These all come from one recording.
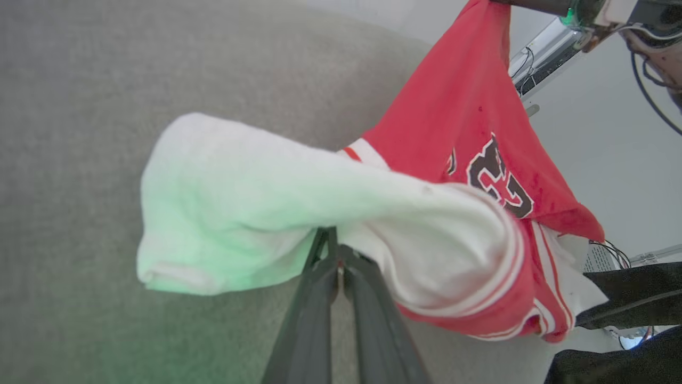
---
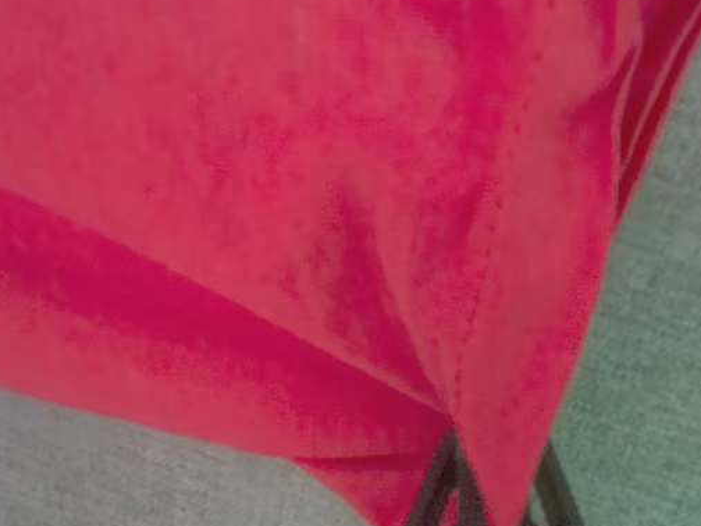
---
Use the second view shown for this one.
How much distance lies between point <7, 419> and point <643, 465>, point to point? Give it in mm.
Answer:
119mm.
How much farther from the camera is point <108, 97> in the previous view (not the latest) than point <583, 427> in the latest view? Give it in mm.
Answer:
36mm.
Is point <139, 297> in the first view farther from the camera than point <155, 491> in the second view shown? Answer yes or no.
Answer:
No.
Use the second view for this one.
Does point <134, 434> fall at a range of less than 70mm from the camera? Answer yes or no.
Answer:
No.
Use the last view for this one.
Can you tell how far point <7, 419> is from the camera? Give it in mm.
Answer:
143mm.
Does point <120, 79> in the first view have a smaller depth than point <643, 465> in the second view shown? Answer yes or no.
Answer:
No.
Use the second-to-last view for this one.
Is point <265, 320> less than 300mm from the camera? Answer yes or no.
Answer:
Yes.
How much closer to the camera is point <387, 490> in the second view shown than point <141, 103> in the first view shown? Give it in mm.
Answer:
37mm.
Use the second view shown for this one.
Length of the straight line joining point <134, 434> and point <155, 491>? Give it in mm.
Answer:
12mm.
